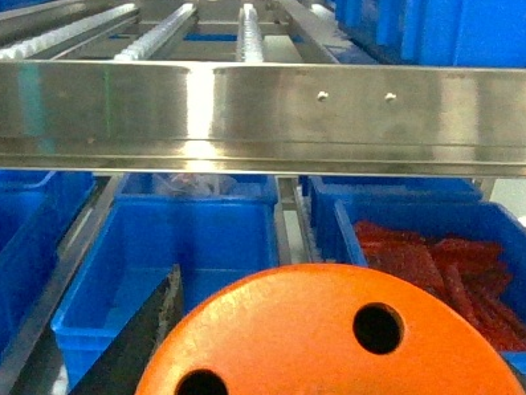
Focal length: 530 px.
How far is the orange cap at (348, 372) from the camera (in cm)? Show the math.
Actual size ≈ 5.1 cm
Edge pixels: (145, 372), (510, 372)
Size in pixels = 510 - 145 = 365 px
Distance from the camera = focal length × actual size / size in pixels = 530 × 5.1 / 365 = 7.4 cm
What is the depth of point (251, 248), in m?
1.121
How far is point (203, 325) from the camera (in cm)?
7.3
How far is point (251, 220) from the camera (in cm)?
109.7
